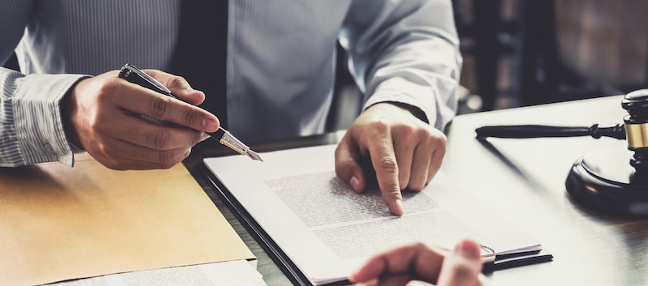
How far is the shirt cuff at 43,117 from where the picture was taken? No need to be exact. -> 898mm
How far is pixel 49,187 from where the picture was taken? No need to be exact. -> 883mm
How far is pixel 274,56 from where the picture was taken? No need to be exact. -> 1225mm
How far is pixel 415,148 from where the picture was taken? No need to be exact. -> 947mm
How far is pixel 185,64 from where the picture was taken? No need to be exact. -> 1118mm
